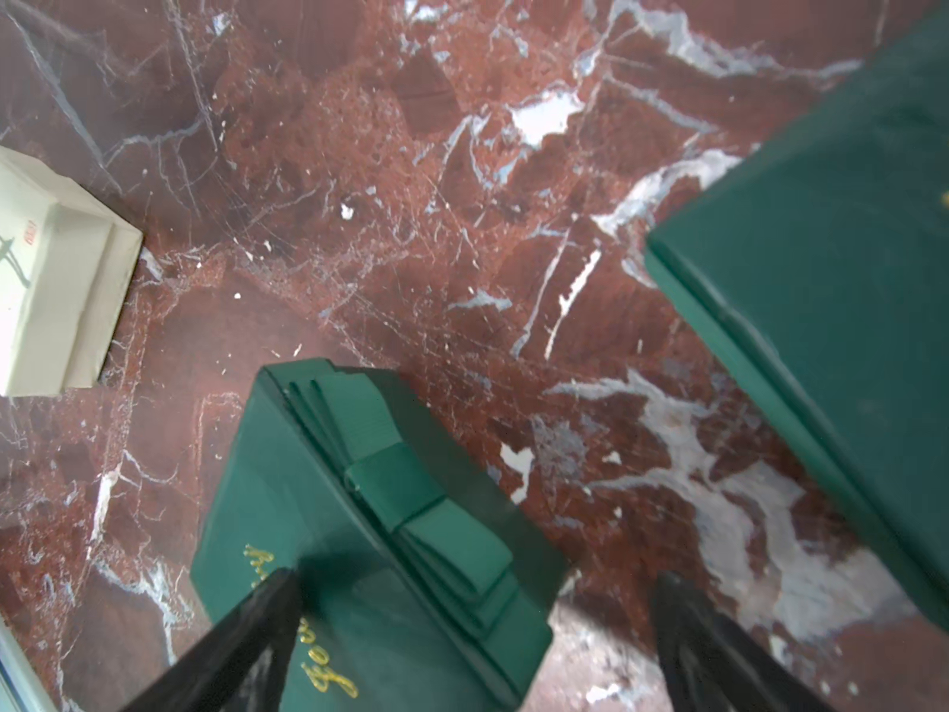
The approach-axis offset between the TCP and the small cream box at (44, 253) is 0.109 meters.
For alignment with the bow-topped green box at (353, 495), the direction of travel is left.
The lateral and vertical move bringing the gripper in line with the small cream box at (44, 253) is 0.186 meters left and 0.048 meters up.
Measured from the camera, the bow-topped green box at (353, 495) is 0.085 meters away.
The gripper's vertical error to the bow-topped green box at (353, 495), expressed in its own frame, is 0.026 meters up.
